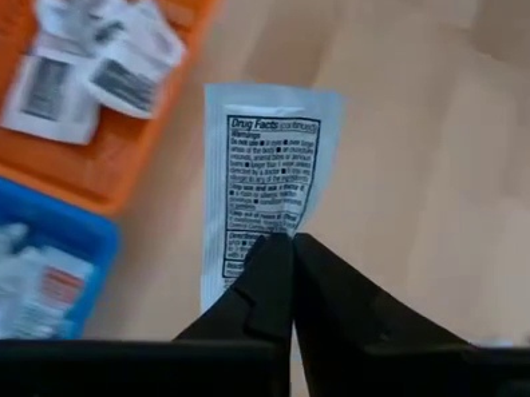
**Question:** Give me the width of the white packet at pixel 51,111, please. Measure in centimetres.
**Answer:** 5.6 cm

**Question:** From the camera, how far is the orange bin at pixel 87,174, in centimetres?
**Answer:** 25.3 cm

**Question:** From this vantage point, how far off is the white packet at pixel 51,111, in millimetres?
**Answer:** 252 mm

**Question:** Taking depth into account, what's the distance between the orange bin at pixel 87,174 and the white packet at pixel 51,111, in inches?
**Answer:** 1.7 in

